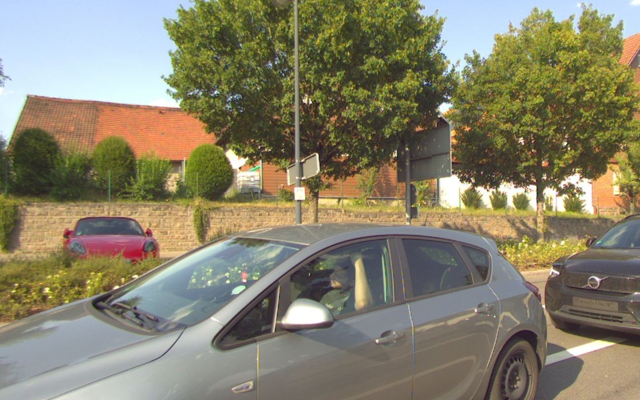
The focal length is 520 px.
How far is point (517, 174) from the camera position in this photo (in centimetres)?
1795

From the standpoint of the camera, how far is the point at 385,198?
2845cm

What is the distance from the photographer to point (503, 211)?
27.4m

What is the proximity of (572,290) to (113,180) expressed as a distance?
64.7 ft

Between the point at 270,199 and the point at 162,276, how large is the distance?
22177 mm

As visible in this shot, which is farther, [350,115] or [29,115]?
[29,115]

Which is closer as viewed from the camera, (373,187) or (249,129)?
(249,129)

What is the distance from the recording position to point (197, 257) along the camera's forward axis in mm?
3727

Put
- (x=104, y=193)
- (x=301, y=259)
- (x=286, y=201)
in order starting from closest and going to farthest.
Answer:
1. (x=301, y=259)
2. (x=104, y=193)
3. (x=286, y=201)

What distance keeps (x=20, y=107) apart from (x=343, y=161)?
34346mm

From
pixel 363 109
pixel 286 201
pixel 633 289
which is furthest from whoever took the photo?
pixel 286 201

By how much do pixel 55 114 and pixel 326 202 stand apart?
80.7 feet

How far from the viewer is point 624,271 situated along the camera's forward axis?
18.4 feet

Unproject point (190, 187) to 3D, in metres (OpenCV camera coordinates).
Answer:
(-5.63, -0.53, 23.38)

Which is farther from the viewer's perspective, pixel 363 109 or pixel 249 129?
pixel 249 129

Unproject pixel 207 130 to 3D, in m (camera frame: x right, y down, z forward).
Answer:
(-3.00, -1.79, 14.39)

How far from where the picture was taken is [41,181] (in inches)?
835

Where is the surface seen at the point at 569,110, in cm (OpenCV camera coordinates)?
(857, -295, 1714)

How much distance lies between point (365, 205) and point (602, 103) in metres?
12.6

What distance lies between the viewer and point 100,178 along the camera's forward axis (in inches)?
876

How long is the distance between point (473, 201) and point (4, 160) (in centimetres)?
2245

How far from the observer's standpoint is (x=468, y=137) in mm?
18066

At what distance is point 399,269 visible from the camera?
3.26 metres
